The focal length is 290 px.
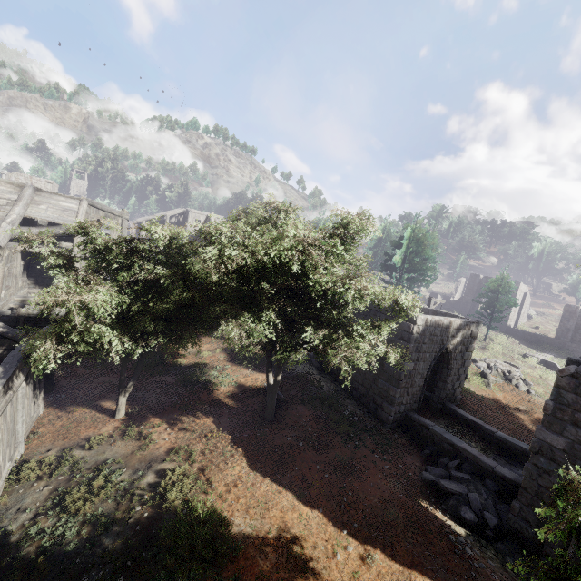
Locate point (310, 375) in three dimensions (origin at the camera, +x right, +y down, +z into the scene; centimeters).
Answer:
(105, 458, 1568)

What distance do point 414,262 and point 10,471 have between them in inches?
1176

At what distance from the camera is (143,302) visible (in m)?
10.7

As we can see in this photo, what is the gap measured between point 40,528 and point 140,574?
3.19 metres

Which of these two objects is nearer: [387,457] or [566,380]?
[566,380]

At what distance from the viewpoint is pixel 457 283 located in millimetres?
50406

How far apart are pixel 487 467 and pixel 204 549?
32.7ft

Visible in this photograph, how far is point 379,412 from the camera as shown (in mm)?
13305

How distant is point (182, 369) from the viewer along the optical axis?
16.2 m

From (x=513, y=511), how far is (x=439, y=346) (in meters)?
6.45

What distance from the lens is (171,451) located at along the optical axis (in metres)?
9.62

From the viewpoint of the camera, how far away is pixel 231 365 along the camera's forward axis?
52.2ft

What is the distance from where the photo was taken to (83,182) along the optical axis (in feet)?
244

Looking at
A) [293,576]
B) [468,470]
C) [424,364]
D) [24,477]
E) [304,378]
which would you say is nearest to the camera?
[293,576]

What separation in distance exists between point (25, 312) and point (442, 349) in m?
23.1

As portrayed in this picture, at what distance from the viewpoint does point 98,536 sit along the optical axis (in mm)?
7145

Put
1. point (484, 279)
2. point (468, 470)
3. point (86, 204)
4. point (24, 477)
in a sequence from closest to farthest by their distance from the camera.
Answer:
1. point (24, 477)
2. point (468, 470)
3. point (86, 204)
4. point (484, 279)

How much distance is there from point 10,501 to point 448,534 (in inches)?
492

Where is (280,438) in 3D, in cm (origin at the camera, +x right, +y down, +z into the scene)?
(-35, 538, 1054)

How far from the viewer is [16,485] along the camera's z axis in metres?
8.67

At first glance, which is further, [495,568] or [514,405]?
[514,405]

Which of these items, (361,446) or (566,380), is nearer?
(566,380)

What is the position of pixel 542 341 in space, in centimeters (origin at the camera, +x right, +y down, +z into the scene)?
(3089, 629, 3562)
